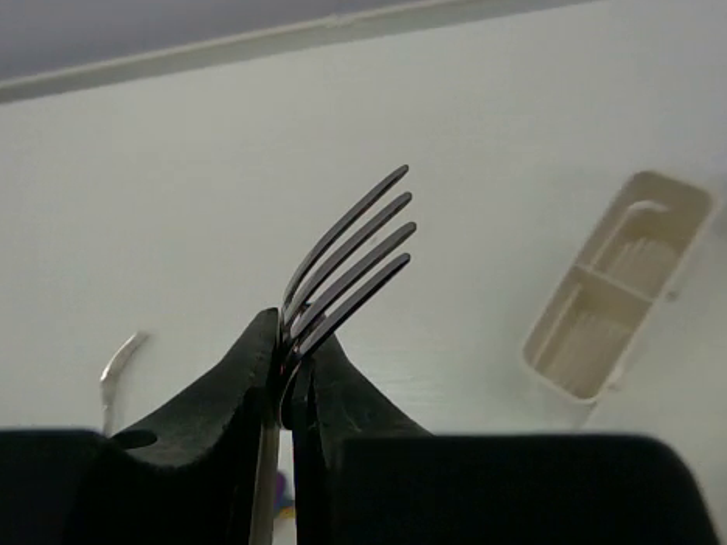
Of the spot at [160, 145] and the spot at [423, 207], the more distant from the viewpoint is the spot at [160, 145].
The range from the camera to the spot at [27, 31] is 0.579 metres.
The camera is separated from the spot at [605, 275] by 0.332 metres.
Ranking the spot at [525, 242] and the spot at [289, 47] by depth, the farther comes out as the spot at [289, 47].
The 3D distance between the spot at [289, 47] and the spot at [605, 275] comes to 0.384 metres.
Along the camera's viewing axis, the spot at [261, 16] is 0.570 metres out.
The direct distance between the spot at [423, 207] and the spot at [160, 145] works out to 0.269 metres.
